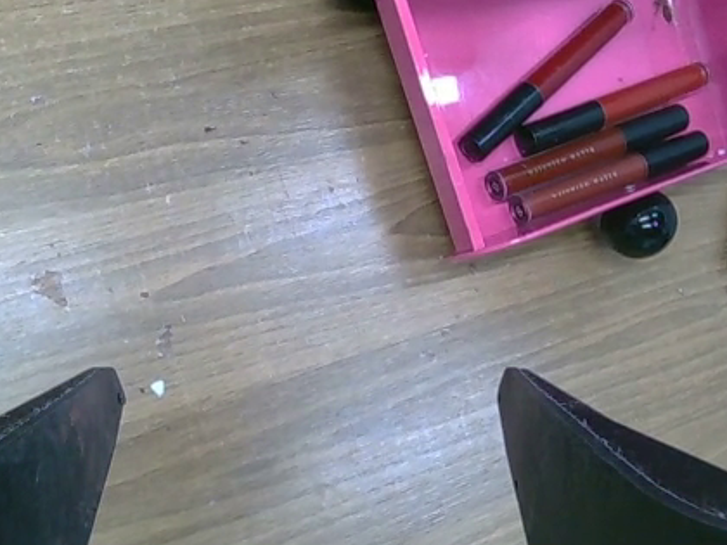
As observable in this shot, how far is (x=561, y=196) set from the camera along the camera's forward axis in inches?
11.40

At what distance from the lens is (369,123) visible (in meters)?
0.286

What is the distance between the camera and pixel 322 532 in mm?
259

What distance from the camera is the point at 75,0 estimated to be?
0.831ft

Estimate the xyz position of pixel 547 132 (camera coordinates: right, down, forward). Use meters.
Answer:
(0.077, -0.058, 0.289)

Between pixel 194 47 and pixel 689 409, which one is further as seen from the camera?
pixel 689 409

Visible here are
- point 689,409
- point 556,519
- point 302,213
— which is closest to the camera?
point 556,519

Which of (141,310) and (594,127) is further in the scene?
(594,127)

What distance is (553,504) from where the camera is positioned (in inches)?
4.55

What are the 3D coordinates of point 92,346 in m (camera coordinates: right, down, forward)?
(-0.098, 0.027, 0.240)

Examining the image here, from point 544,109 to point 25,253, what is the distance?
219 millimetres

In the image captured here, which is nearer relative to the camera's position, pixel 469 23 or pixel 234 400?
pixel 234 400

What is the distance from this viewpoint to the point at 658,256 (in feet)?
1.073

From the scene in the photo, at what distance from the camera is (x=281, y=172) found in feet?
0.890

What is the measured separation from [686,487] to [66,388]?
4.23 inches

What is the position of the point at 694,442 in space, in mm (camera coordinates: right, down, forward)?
(157, 80, 321)

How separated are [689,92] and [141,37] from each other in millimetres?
243

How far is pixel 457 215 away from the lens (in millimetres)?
259

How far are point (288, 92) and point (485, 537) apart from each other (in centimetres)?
20.1

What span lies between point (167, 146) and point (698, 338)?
0.259 metres

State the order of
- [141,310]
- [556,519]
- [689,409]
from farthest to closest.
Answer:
[689,409]
[141,310]
[556,519]

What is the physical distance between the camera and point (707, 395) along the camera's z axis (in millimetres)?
327

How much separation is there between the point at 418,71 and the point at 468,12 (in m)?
0.061
